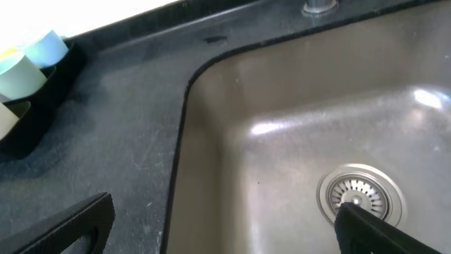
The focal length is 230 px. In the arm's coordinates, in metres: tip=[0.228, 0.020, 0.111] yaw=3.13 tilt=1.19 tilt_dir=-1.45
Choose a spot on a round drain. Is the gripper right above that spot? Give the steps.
Round drain: pixel (361, 197)
Going straight down, the gripper lands at: (266, 250)
Gap right in the image ≈ 0.129 m
Gap up in the image ≈ 0.112 m
Image right, in the arm's axes = (cos(yaw), sin(yaw)) = (cos(3.13), sin(3.13)) = (-1.000, 0.012)
Image up, in the arm's axes = (-sin(yaw), cos(yaw)) = (-0.012, -1.000)
Move = gap right × image right + gap up × image up = 0.129 × (-1.000, 0.012) + 0.112 × (-0.012, -1.000) = (-0.130, -0.110) m
New position = tip + move = (0.228, 0.020) + (-0.130, -0.110) = (0.098, -0.090) m
Length of the move = √((-0.130)² + (-0.110)²) = 0.170 m
Lined up (within 0.02 m)? 0.170 ≥ 0.02, so no
